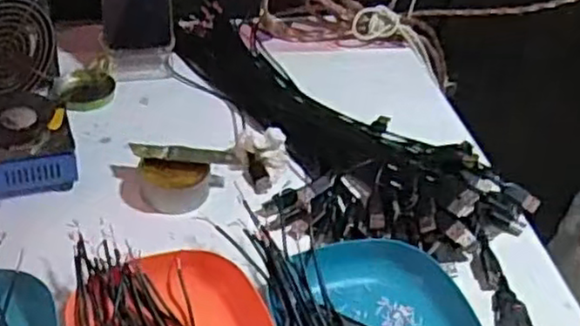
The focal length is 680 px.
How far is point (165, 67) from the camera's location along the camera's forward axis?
76.4cm

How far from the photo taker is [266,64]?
31.28 inches

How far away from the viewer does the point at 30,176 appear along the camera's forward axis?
22.63 inches

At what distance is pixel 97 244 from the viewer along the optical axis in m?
0.487

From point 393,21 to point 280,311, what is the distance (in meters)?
0.449

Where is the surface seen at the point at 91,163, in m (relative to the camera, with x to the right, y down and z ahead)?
(-0.188, 0.000, 0.630)

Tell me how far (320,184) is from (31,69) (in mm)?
323

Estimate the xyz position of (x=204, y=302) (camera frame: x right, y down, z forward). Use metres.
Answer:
(-0.064, 0.104, 0.500)

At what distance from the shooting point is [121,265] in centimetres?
49.1

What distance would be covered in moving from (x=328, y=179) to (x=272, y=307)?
163mm

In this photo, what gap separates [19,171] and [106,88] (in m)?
0.185

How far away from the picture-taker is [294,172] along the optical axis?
630 mm

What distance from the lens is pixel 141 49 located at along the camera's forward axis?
2.509ft

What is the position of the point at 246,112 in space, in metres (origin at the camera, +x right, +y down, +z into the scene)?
(-0.048, -0.053, 0.733)

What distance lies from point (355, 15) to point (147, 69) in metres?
0.253

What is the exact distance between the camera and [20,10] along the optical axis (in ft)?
2.148

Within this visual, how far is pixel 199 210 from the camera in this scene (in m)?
0.597

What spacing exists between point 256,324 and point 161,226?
0.130m
